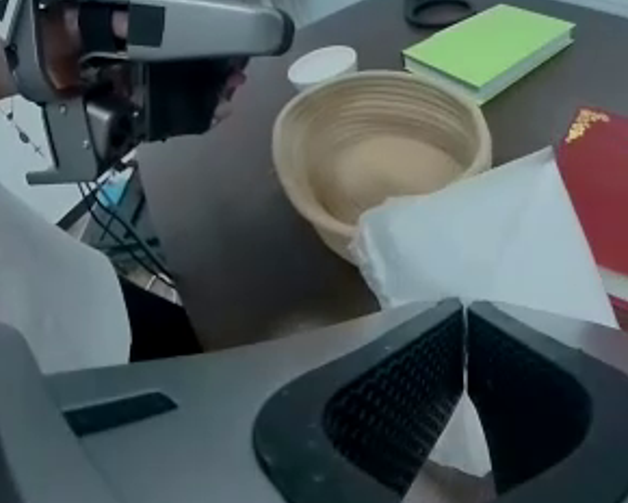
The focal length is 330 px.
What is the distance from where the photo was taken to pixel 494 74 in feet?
1.012

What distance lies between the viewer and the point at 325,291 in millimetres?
299

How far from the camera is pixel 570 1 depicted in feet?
1.356

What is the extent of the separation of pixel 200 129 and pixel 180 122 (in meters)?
0.013

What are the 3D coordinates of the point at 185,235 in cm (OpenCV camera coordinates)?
(-14.8, -1.4, 41.0)

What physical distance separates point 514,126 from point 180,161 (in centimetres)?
46.5

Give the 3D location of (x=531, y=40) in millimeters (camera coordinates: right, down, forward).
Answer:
(283, -286, 315)

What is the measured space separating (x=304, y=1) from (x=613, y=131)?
70.89 inches

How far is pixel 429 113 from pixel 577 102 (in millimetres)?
205

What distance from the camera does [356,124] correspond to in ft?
1.093

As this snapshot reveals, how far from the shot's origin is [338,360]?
3.41 inches

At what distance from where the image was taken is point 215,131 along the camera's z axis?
514mm

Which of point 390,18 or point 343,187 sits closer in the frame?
point 343,187

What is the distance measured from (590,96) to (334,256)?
0.359 meters

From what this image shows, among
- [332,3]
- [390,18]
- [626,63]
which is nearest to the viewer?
[626,63]

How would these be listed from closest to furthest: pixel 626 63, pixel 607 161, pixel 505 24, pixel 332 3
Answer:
pixel 607 161 < pixel 626 63 < pixel 505 24 < pixel 332 3

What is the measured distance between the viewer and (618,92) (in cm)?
24.9

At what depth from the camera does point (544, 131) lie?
274 millimetres

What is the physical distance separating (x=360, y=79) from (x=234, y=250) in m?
0.215

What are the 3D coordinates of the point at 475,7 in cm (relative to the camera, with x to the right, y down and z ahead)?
(28.1, -47.1, 46.4)

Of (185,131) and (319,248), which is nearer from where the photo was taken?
(185,131)

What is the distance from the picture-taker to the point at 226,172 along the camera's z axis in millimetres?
443

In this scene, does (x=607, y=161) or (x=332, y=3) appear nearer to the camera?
(x=607, y=161)
